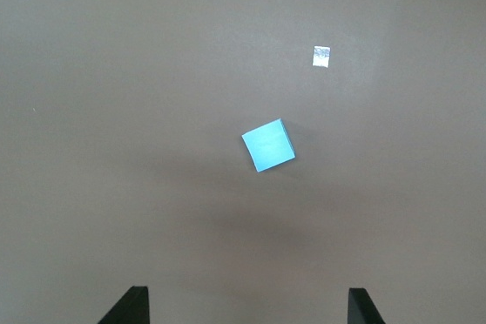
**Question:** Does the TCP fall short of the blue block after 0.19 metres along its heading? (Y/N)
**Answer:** Y

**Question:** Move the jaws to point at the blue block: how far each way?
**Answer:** right: 0.008 metres, up: 0.064 metres

